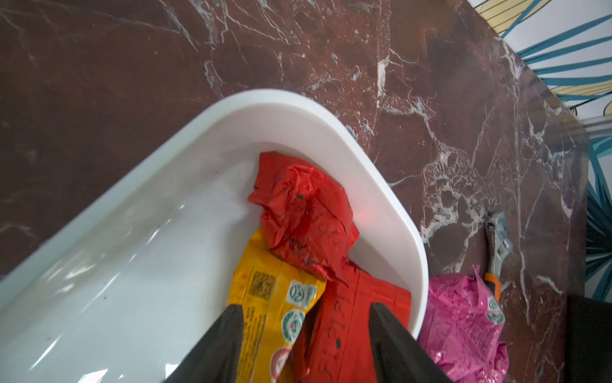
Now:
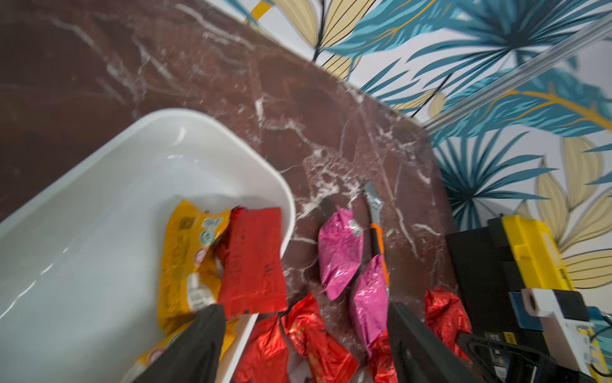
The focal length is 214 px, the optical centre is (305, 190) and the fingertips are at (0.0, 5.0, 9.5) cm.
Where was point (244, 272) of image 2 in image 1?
out of view
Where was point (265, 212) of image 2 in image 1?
[383, 289]
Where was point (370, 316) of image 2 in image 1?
out of view
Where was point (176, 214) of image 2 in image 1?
[248, 258]
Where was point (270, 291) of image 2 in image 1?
out of view
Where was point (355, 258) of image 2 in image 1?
[480, 352]
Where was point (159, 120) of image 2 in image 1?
[250, 108]
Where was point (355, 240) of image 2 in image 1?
[487, 326]
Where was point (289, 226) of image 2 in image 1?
[415, 325]
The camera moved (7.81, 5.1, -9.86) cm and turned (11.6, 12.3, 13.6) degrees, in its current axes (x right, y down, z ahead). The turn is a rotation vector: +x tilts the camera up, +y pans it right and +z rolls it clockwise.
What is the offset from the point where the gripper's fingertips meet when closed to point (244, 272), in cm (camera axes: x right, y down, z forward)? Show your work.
In image 1: out of view, so can't triangulate
Depth ~ 18.5 cm
Right of the camera ~ -5.3 cm
Down from the camera ~ 6.6 cm
Offset = (right, down, depth) - fingertips = (-5.3, 6.6, 18.5) - (0.0, 5.0, 9.5) = (-5.3, 1.6, 9.0) cm
Between the fingers? no
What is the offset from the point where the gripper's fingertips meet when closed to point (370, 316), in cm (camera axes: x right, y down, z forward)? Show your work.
In image 1: out of view, so can't triangulate
Depth ~ 30.0 cm
Right of the camera ~ 9.2 cm
Down from the camera ~ 16.5 cm
Offset = (right, down, depth) - fingertips = (9.2, 16.5, 30.0) - (0.0, 5.0, 9.5) = (9.2, 11.5, 20.5) cm
Between the fingers? no
